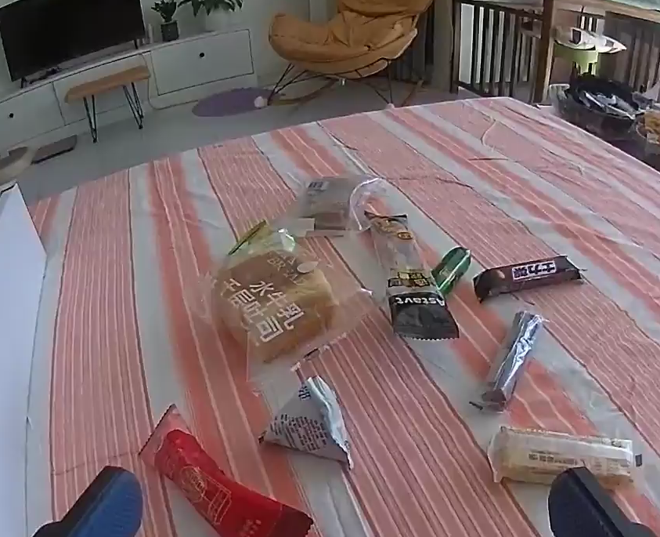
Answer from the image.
The distance from the camera to the point at (326,65) is 2.0 m.
distance from the point at (326,65) to the point at (348,309) is roughly 1.9 m
The range from the camera to the point at (113,39) is 2.5 m.
